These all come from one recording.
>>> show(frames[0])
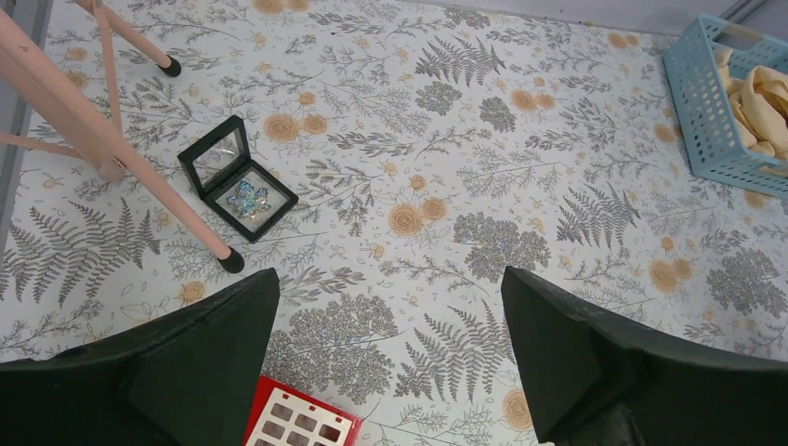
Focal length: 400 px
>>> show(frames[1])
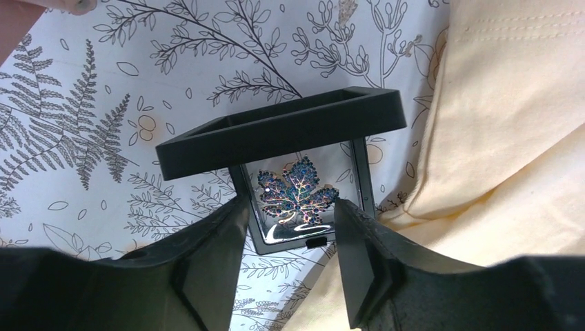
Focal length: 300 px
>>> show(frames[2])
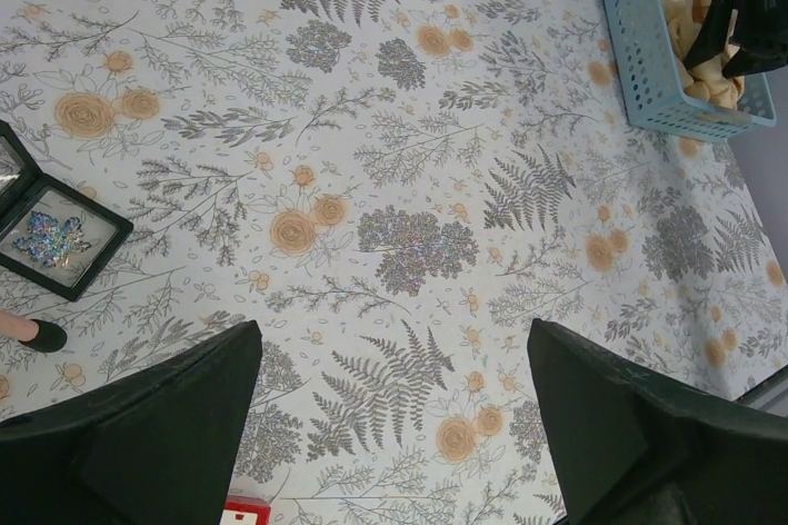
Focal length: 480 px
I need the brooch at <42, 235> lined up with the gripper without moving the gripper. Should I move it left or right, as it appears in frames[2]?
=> Right.
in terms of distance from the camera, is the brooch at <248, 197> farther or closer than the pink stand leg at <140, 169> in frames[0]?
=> Farther.
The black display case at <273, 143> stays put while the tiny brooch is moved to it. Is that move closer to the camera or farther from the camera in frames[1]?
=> Closer.
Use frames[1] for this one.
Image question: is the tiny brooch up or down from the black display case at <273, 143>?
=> Down.
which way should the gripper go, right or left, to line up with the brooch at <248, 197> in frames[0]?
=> Left.
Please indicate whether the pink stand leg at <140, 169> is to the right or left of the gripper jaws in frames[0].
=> Left.
